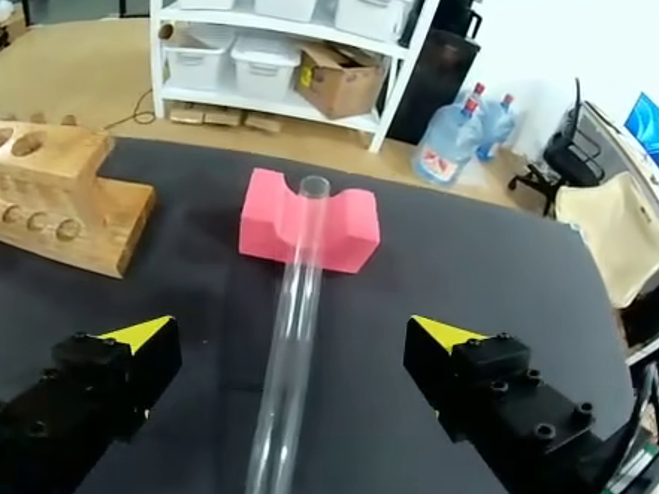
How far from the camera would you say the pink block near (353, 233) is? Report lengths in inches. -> 7.2 in.
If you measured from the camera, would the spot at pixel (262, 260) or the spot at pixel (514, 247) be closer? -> The spot at pixel (262, 260).
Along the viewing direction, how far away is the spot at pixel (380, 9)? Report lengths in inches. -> 37.7 in.
